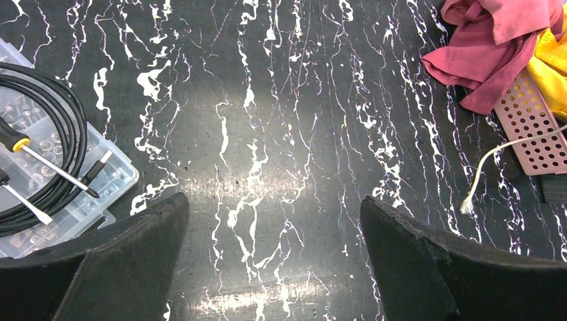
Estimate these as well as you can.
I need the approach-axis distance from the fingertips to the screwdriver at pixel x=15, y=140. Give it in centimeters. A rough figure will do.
8 cm.
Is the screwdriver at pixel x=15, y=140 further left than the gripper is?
Yes.
